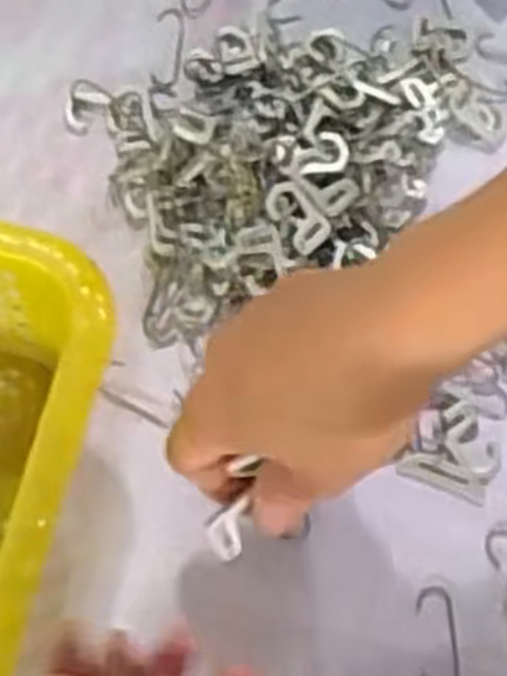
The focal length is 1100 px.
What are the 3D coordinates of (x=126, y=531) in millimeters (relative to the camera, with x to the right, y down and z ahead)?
(-52, 78, 453)

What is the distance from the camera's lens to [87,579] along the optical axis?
44.6 centimetres

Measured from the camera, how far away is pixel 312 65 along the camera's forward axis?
0.485 meters

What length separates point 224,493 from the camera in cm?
40.3

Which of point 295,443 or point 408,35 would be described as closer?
point 295,443

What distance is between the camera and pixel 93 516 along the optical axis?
0.455 m

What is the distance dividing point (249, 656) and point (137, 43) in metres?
0.277

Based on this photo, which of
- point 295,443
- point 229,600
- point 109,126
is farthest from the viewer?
point 109,126

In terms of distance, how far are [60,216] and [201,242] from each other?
6.5 centimetres

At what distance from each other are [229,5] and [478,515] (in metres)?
0.259

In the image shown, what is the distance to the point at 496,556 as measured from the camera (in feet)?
1.484

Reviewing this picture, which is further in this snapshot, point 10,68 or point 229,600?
point 10,68

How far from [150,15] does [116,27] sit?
0.017m

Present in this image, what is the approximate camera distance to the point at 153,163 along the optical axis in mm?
480

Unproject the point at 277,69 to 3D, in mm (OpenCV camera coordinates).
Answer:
(11, -123, 497)

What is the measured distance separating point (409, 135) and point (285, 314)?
0.171 metres

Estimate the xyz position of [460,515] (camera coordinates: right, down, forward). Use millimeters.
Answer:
(84, 71, 456)

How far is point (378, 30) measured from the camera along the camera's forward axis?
513 millimetres

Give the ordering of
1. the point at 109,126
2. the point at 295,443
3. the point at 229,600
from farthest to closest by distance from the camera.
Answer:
the point at 109,126 > the point at 229,600 > the point at 295,443

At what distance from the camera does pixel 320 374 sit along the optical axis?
1.080ft

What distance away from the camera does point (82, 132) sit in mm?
495

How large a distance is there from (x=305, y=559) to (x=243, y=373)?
0.415 feet

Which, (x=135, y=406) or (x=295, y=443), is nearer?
(x=295, y=443)
